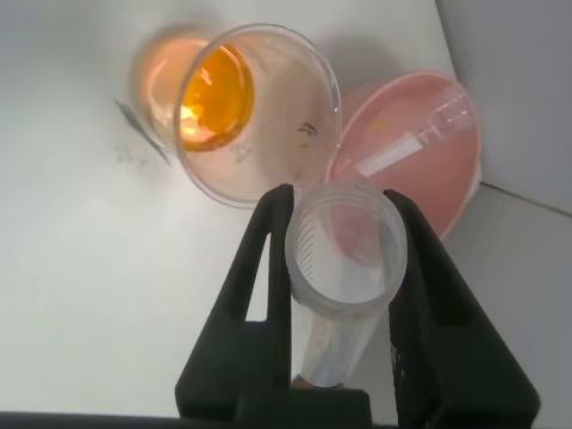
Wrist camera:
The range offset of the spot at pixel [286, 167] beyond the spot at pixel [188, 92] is 5.8 cm.
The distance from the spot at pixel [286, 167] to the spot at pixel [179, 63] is 10.8 cm.
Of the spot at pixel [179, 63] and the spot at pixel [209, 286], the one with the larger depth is the spot at pixel [209, 286].
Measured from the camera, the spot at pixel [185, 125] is 25.4 cm away.
